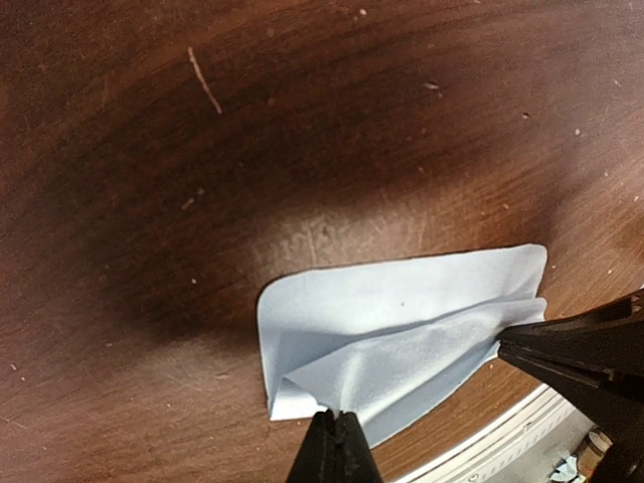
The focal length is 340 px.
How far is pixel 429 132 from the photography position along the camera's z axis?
9.6cm

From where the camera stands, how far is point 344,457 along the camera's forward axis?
0.07 m

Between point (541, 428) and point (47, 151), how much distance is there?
39.2 cm

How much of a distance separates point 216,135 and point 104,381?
0.09 metres

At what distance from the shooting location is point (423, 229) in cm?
11.0

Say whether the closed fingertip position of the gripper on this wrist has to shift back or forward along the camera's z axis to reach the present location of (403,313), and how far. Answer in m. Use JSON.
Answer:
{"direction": "forward", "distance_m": 0.029}

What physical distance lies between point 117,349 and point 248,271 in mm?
51

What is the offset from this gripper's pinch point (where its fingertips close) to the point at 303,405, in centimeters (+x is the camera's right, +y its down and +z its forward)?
(-1.2, 0.8, 3.2)

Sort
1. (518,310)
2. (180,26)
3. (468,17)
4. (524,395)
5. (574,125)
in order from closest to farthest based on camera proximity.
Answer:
(180,26) → (468,17) → (574,125) → (518,310) → (524,395)

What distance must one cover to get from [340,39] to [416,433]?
0.19 metres

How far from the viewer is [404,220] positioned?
0.11 m

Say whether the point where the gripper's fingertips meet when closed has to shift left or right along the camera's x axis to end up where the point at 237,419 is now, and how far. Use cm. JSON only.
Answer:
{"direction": "left", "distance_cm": 3.7}

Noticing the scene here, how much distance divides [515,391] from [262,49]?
0.24m

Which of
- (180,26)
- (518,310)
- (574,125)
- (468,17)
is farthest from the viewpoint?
(518,310)

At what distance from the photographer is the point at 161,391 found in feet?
0.34

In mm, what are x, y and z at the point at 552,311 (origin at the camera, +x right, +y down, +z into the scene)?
(131, 35, 168)

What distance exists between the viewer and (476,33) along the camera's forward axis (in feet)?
0.28

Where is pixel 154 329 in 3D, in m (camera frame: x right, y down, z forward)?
(-0.054, 0.024, 0.092)

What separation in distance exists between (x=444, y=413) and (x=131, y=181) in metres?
0.18

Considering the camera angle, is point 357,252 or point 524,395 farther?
point 524,395

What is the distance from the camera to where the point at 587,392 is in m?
0.09

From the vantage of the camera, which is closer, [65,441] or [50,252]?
[50,252]

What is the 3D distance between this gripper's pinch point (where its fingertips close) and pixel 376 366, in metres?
0.03

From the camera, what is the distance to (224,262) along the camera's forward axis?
0.301 ft

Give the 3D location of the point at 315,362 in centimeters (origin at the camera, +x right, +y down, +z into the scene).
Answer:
(-0.5, 4.0, 11.8)

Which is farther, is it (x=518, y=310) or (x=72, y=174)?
(x=518, y=310)

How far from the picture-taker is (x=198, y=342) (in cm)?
9.9
